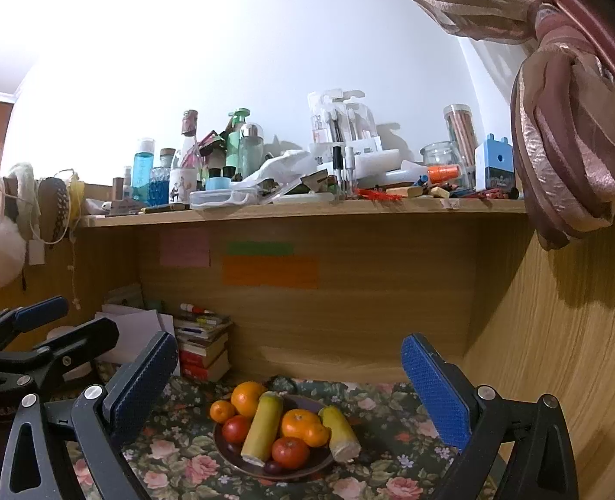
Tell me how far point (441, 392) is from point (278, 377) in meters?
0.500

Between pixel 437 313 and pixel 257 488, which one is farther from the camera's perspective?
pixel 437 313

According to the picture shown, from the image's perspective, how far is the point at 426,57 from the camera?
444mm

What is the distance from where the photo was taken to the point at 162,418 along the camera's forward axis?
33.9 centimetres

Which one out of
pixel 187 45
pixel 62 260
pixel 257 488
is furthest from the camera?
pixel 187 45

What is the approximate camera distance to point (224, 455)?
0.871 ft

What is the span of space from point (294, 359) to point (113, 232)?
0.515m

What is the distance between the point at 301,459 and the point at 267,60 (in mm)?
760

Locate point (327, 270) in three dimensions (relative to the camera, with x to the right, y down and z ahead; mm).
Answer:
(39, 39, 512)

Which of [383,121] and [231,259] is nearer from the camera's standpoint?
[383,121]

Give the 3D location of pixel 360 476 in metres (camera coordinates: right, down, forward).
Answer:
(0.077, 0.292, 0.252)

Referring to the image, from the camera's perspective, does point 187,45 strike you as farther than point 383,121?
Yes

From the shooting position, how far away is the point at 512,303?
29.7 cm

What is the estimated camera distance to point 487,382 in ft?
1.078

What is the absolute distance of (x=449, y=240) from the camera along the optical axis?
1.503ft

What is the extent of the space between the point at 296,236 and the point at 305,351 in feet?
0.776

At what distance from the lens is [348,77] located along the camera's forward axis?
0.485 metres

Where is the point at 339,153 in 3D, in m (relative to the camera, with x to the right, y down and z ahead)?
(0.037, -0.109, 0.289)

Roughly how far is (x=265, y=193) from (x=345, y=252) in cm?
22.9

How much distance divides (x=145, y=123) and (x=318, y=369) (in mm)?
778

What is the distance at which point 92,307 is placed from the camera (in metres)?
0.437

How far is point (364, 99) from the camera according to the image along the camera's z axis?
1.453 ft

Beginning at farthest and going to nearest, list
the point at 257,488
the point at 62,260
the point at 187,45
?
the point at 187,45, the point at 62,260, the point at 257,488
